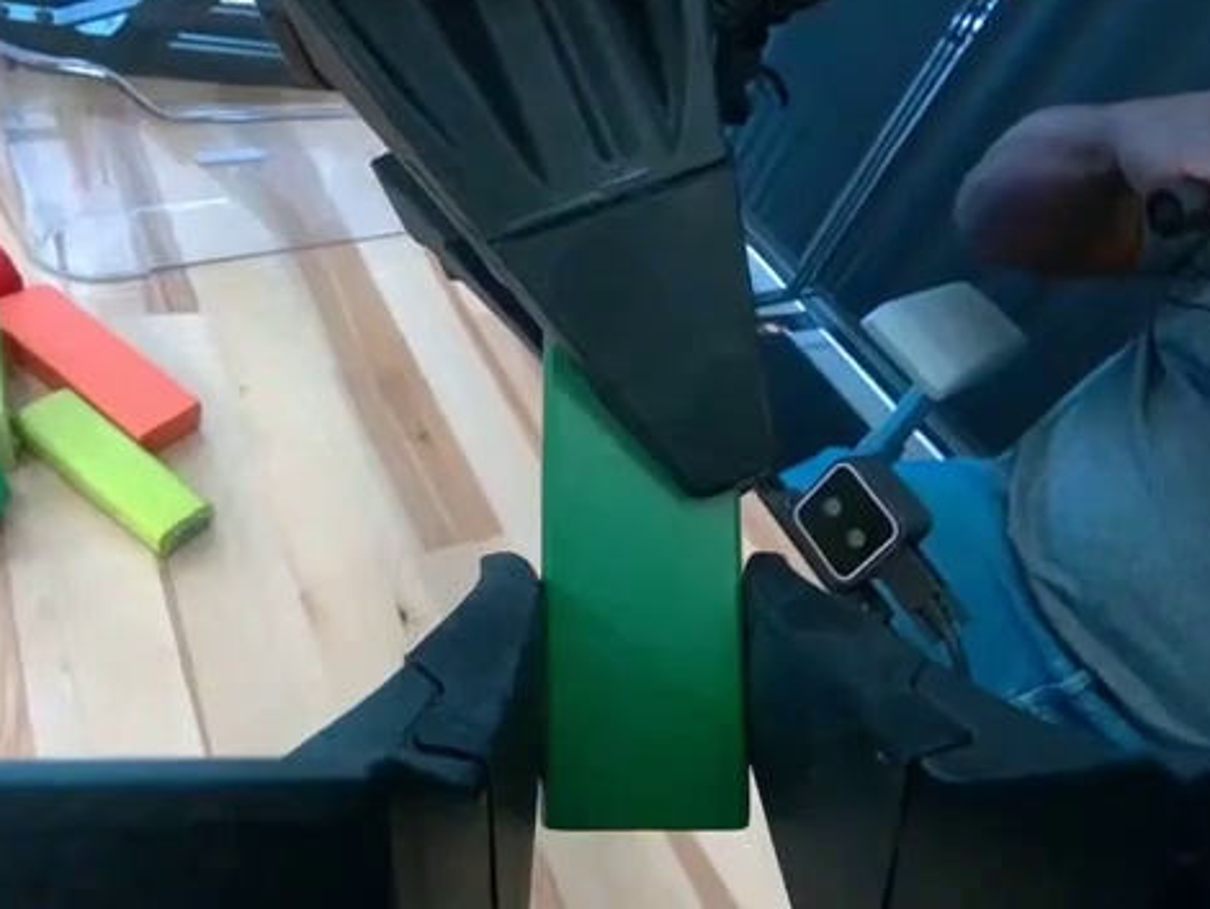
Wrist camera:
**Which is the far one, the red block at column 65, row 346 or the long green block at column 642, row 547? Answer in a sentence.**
From the camera's viewpoint, the farther of the red block at column 65, row 346 and the long green block at column 642, row 547 is the red block.

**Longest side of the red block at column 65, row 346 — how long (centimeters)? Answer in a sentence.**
The physical length of the red block at column 65, row 346 comes to roughly 9.3 centimeters.

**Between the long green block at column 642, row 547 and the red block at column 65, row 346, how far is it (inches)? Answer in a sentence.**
The distance from the red block at column 65, row 346 to the long green block at column 642, row 547 is 12.2 inches.

